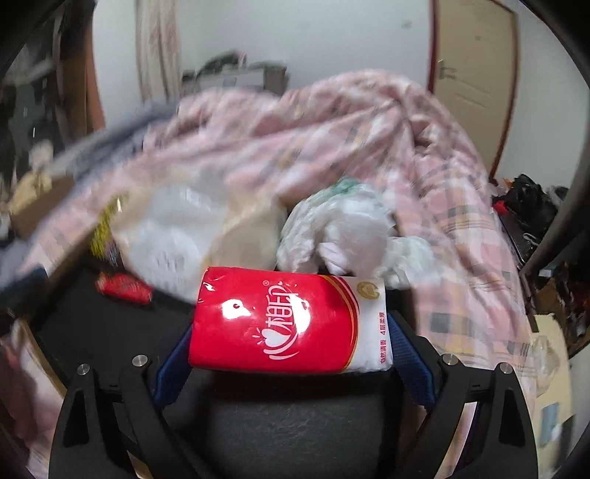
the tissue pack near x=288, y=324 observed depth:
9.0 cm
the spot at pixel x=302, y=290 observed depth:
9.9 cm
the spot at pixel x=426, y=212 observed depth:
31.0 cm
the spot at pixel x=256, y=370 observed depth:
8.3 cm
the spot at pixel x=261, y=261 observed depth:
14.9 cm
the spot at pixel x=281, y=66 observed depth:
142.4 cm
